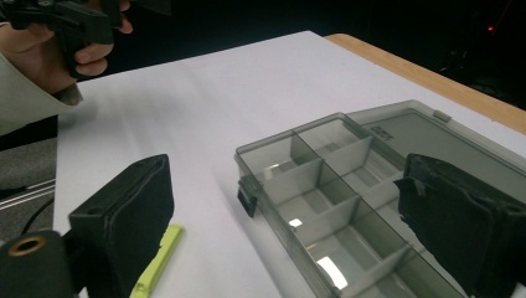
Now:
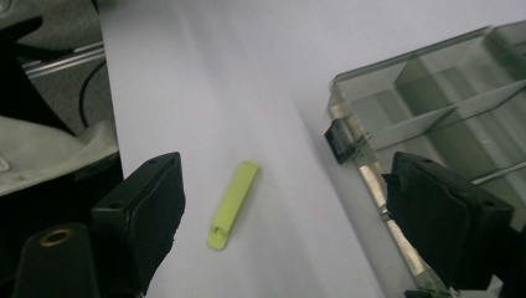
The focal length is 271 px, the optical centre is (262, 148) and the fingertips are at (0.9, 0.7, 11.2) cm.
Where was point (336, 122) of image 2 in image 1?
[241, 181]
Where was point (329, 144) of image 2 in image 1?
[241, 203]
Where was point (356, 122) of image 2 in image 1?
[254, 176]
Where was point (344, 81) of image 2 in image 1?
[245, 153]
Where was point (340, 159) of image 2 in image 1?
[250, 212]
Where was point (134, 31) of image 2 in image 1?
[87, 142]
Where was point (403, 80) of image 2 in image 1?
[296, 153]
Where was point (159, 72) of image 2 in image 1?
[103, 168]
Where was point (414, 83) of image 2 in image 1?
[306, 156]
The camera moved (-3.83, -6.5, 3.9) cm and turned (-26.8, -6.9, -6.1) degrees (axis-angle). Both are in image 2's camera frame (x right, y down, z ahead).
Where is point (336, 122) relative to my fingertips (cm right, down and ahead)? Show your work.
Match in image 1: (241, 181)
Lens distortion: small
Corrected for the turn = (241, 181) rotated by (26.8, 6.9, 6.1) degrees = (278, 50)
Shift in y = 50 - 122 = -72 px
Pixels from centre = 50 - 148 = -98 px
Depth = (focal length * move down - pixels from centre * move ahead) / shift = (271 * (-6.5) - (-98) * 3.9) / (-72) = (-1761.5 - (-382.2)) / (-72) = -1379.3 / (-72) = 19.2 cm
Right of the camera = (x - centre x) * depth / focal length = (336 - 262) * 19.2 / 271 = 5.2 cm
Down from the camera = (y - centre y) * depth / focal length = (122 - 148) * 19.2 / 271 = -1.8 cm
From the fingertips = (right, down, depth) - fingertips = (5.2, -1.8, 19.2) - (0.9, 0.7, 11.2) = (4.3, -2.5, 8.0) cm
Between the fingers? no
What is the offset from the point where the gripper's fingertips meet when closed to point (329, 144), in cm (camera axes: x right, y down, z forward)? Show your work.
Match in image 1: (241, 203)
Lens distortion: small
Corrected for the turn = (241, 203) rotated by (26.8, 6.9, 6.1) degrees = (275, 73)
Shift in y = 73 - 144 = -71 px
Pixels from centre = 73 - 148 = -75 px
Depth = (focal length * move down - pixels from centre * move ahead) / shift = (271 * (-6.5) - (-75) * 3.9) / (-71) = (-1761.5 - (-292.5)) / (-71) = -1469 / (-71) = 20.7 cm
Right of the camera = (x - centre x) * depth / focal length = (329 - 262) * 20.7 / 271 = 5.1 cm
Down from the camera = (y - centre y) * depth / focal length = (144 - 148) * 20.7 / 271 = -0.3 cm
From the fingertips = (right, down, depth) - fingertips = (5.1, -0.3, 20.7) - (0.9, 0.7, 11.2) = (4.2, -1.0, 9.5) cm
Between the fingers? no
